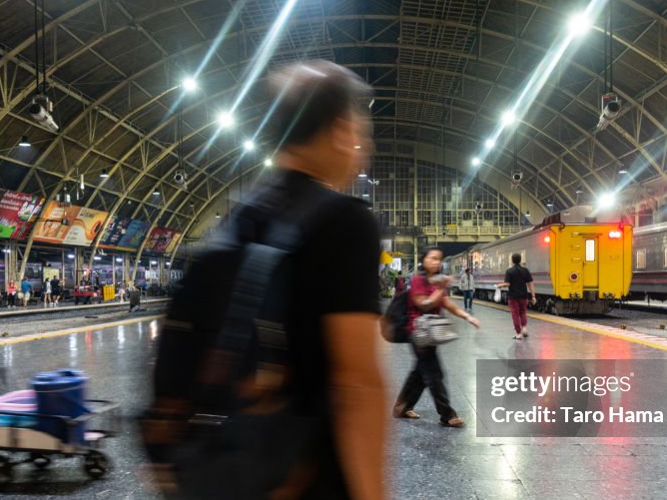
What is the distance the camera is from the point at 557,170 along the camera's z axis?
39346mm

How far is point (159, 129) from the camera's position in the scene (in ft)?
108

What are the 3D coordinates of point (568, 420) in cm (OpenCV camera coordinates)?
(232, 169, 536)

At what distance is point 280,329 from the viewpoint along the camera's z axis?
106 centimetres

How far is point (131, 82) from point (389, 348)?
21836 millimetres

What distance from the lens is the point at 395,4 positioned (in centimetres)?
2624

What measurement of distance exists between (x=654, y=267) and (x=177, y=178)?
20.3m

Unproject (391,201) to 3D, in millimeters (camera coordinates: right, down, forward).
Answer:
(5031, -4087, 48161)

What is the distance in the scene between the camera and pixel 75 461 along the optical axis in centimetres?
454

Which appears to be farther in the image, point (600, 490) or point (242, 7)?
point (242, 7)

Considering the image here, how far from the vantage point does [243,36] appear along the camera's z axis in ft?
86.9

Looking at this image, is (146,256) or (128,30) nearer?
(128,30)

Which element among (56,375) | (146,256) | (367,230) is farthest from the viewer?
(146,256)

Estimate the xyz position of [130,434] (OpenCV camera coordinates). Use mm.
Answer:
(-1853, 1703, 5275)

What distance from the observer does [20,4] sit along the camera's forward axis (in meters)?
20.6

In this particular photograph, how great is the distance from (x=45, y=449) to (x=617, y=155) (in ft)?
111

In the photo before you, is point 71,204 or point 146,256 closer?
point 71,204

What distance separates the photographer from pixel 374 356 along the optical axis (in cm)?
115

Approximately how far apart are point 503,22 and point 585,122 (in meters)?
9.07

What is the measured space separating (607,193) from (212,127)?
25.1 metres

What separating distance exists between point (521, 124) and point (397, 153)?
44.2 feet

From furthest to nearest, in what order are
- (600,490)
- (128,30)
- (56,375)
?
1. (128,30)
2. (56,375)
3. (600,490)

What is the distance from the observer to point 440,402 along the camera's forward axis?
5256 millimetres
